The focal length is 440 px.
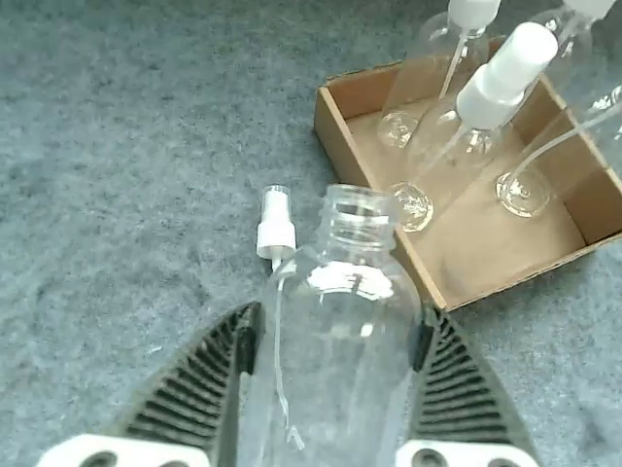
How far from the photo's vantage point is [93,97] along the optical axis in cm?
29.0

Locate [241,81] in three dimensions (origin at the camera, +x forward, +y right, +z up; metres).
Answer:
(0.313, -0.057, 0.109)

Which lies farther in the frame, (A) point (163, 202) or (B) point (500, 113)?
(A) point (163, 202)

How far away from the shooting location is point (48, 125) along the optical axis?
277 millimetres

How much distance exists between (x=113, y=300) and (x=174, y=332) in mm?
38

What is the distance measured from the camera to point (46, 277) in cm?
24.1

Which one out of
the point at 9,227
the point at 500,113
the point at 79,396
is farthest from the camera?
the point at 9,227

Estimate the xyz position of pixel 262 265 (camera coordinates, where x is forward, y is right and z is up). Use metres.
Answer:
(0.262, -0.035, -0.019)

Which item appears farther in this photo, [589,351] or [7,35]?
[7,35]

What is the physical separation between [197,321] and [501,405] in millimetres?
189

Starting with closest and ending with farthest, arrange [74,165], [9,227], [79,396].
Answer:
[79,396], [9,227], [74,165]

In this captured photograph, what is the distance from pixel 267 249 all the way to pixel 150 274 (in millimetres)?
68

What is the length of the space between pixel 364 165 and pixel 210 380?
0.18 metres

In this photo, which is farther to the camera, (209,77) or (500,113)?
(209,77)

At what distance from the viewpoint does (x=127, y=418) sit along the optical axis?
0.08 metres

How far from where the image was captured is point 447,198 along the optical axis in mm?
251

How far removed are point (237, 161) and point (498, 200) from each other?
0.18m

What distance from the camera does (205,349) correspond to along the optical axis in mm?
102

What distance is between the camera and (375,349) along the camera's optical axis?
12.2 cm

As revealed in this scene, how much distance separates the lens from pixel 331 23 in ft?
1.14

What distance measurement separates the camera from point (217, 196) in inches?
10.82

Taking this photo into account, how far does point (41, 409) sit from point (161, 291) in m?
0.08

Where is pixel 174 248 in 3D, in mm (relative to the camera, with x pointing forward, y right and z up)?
(258, -86, -9)
